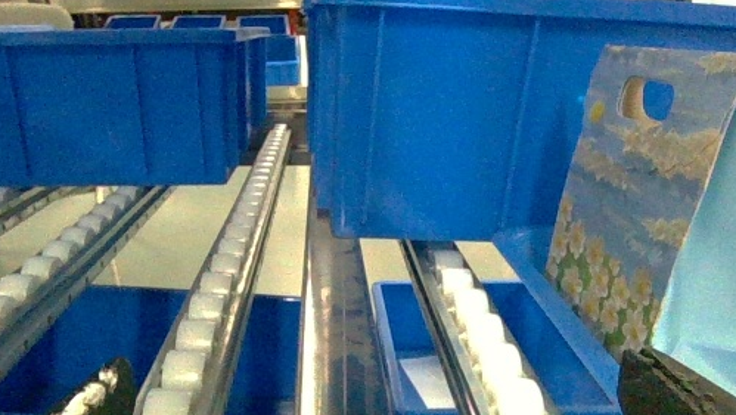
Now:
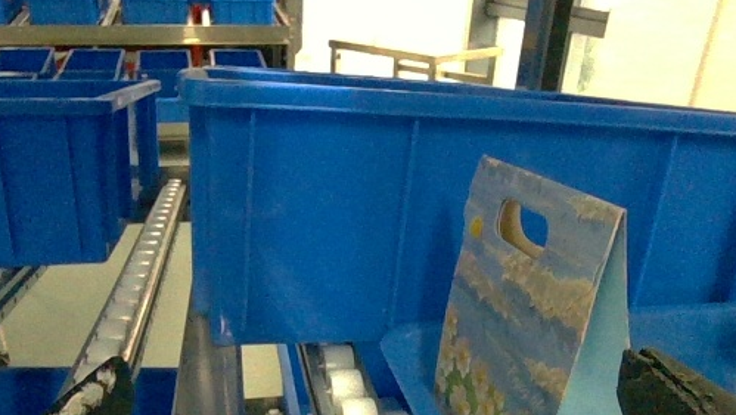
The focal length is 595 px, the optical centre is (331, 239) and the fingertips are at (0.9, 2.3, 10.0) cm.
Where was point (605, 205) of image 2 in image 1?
out of view
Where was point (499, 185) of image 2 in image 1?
[623, 67]
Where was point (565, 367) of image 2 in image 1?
[686, 215]
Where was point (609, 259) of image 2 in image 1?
out of view
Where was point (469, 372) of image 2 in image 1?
[583, 251]
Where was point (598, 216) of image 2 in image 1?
[728, 67]
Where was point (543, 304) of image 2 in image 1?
[665, 164]
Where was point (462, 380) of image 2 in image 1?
[575, 261]
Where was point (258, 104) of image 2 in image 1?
[388, 2]
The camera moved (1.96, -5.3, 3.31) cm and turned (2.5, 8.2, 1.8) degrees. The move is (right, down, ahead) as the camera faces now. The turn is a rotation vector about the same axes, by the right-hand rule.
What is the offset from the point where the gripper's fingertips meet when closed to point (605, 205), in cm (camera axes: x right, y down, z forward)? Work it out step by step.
In image 1: out of view, so can't triangulate
Estimated depth ≈ 21.8 cm
Right of the camera = (x - centre x) * depth / focal length = (605 - 331) * 21.8 / 595 = 10.0 cm
Down from the camera = (y - centre y) * depth / focal length = (205 - 239) * 21.8 / 595 = -1.2 cm
From the fingertips = (right, down, depth) - fingertips = (10.0, -1.2, 21.8) - (0.9, 2.3, 10.0) = (9.1, -3.5, 11.8) cm
Would closing now pinch that exact spot? no
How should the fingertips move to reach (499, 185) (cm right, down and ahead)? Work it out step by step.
In image 1: (623, 67)
Lens distortion: small
Corrected for the turn = (623, 67) rotated by (-2.5, -8.2, -1.8) degrees = (516, 96)
Parallax in y = 96 - 185 = -89 px
Pixels from centre = 96 - 239 = -143 px
Depth = (focal length * move down - pixels from centre * move ahead) / parallax = (595 * (-5.3) - (-143) * 3.31) / (-89) = (-3153.5 - (-473.33)) / (-89) = -2680.17 / (-89) = 30.1 cm
Right of the camera = (x - centre x) * depth / focal length = (499 - 331) * 30.1 / 595 = 8.5 cm
Down from the camera = (y - centre y) * depth / focal length = (185 - 239) * 30.1 / 595 = -2.7 cm
From the fingertips = (right, down, depth) - fingertips = (8.5, -2.7, 30.1) - (0.9, 2.3, 10.0) = (7.6, -5.0, 20.1) cm
Would closing now pinch that exact spot? no
